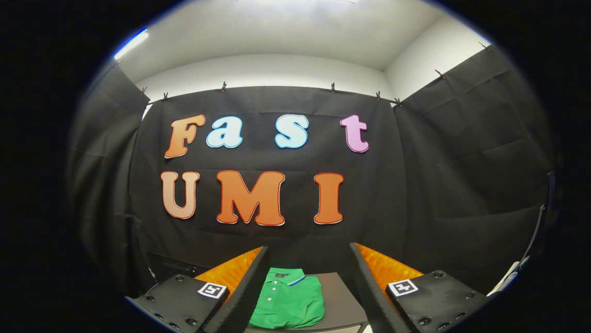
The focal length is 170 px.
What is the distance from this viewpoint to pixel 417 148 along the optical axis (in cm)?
87.5

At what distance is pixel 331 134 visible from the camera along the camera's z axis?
39.46 inches

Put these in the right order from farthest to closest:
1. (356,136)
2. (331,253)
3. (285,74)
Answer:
(285,74), (356,136), (331,253)

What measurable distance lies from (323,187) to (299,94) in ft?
2.466

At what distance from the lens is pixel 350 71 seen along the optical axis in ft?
5.760

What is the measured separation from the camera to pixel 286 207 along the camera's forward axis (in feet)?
2.870

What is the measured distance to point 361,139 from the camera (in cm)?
100.9

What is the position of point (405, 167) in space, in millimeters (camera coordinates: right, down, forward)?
(756, -4, 968)

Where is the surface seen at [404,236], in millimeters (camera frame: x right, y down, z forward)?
(733, 539, 845)

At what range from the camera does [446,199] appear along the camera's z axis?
0.612 meters

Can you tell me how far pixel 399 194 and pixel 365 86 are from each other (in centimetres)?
158.8

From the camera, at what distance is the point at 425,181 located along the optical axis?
2.595 ft

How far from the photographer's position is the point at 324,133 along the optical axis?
1.007 meters

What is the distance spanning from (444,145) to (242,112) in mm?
1282

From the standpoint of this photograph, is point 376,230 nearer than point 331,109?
Yes

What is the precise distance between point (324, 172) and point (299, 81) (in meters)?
1.325

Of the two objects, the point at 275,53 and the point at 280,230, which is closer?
the point at 280,230
